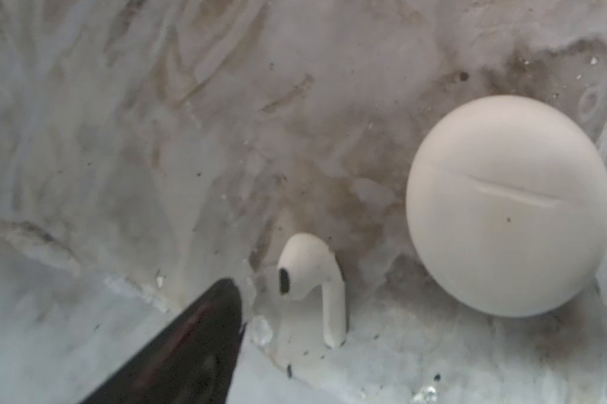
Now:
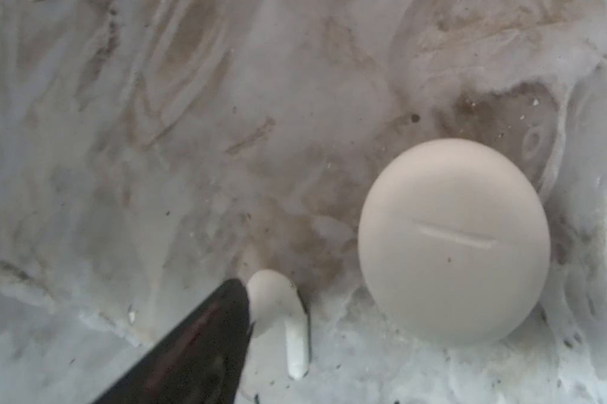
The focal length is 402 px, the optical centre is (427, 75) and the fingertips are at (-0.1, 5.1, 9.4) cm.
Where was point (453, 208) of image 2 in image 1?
[513, 166]
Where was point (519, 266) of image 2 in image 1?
[583, 229]
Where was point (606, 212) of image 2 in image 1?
out of view
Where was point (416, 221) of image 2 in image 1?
[473, 178]
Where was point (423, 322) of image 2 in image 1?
[476, 287]
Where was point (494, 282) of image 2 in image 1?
[555, 245]
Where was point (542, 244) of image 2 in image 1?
out of view
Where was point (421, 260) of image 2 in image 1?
[478, 220]
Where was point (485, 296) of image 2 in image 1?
[545, 259]
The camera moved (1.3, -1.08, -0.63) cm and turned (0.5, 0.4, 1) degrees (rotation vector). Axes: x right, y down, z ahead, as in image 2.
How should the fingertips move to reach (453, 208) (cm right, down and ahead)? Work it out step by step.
Match in image 1: (513, 166)
Lens distortion: small
Without the rotation = (513, 166) rotated by (-0.5, -0.4, -1) degrees = (512, 168)
Disparity in x = 512 − 453 = 59 px
Pixels from centre = 512 − 427 = 85 px
Depth = (focal length × move right − pixels from centre × move ahead) / disparity = (402 × 1.3 − 85 × (-0.63)) / 59 = (522.6 − (-53.55)) / 59 = 576.15 / 59 = 9.8 cm
Right of the camera ≈ 0.6 cm
Down from the camera ≈ 3.0 cm
From the fingertips = (right, down, depth) − fingertips = (0.6, 3.0, 9.8) − (-0.1, 5.1, 9.4) = (0.7, -2.1, 0.4) cm
Would the fingertips close on that exact spot? maybe
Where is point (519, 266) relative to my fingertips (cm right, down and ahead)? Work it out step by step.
Match in image 1: (583, 229)
Lens distortion: small
Without the rotation = (583, 229) rotated by (-0.5, -0.4, -1) degrees = (583, 230)
Disparity in x = 583 − 519 = 64 px
Pixels from centre = 583 − 427 = 156 px
Depth = (focal length × move right − pixels from centre × move ahead) / disparity = (402 × 1.3 − 156 × (-0.63)) / 64 = (522.6 − (-98.28)) / 64 = 620.88 / 64 = 9.7 cm
Right of the camera ≈ 2.2 cm
Down from the camera ≈ 4.3 cm
From the fingertips = (right, down, depth) − fingertips = (2.2, 4.3, 9.7) − (-0.1, 5.1, 9.4) = (2.3, -0.8, 0.3) cm
Would the fingertips close on that exact spot? maybe
